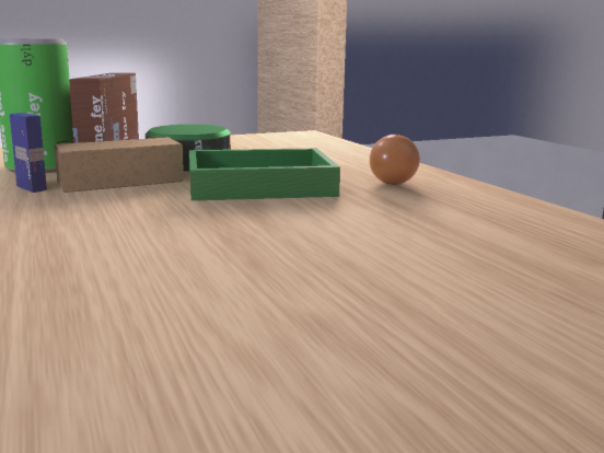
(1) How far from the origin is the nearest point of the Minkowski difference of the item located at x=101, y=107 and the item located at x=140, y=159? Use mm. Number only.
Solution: 22
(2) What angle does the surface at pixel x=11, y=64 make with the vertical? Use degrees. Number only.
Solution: 0
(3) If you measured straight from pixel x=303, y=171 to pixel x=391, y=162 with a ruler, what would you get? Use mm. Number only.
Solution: 80
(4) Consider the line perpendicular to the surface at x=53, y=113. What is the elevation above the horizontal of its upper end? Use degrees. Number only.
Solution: 0
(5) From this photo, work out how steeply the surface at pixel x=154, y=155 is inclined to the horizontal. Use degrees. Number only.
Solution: 90
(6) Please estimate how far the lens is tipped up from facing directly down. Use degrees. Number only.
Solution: 73
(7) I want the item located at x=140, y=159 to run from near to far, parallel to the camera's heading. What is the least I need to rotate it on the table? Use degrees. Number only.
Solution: 62
